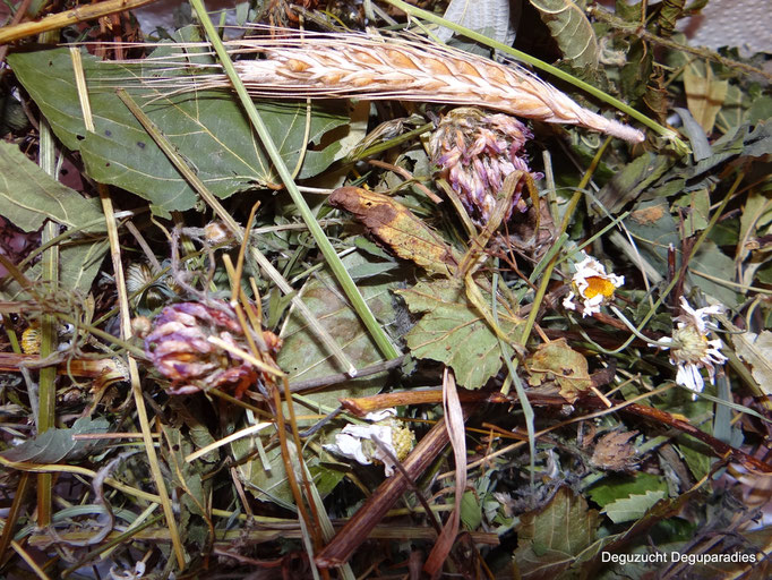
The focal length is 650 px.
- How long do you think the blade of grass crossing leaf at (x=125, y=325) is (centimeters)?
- 10.3 centimeters
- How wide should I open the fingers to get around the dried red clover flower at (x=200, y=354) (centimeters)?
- 2.0 centimeters
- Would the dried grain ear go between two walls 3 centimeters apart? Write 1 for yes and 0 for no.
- 1
